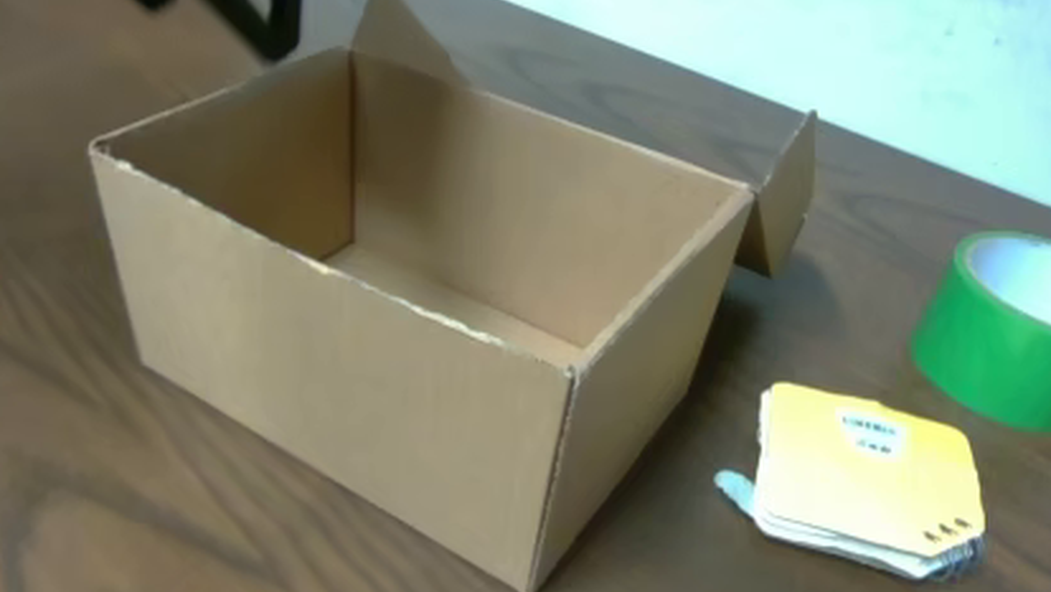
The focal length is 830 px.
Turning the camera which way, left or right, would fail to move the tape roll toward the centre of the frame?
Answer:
Left
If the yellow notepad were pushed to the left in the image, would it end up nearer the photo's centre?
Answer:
Yes
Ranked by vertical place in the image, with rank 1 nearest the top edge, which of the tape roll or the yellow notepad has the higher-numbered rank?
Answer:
The yellow notepad
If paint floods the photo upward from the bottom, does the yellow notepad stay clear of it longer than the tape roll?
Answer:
No
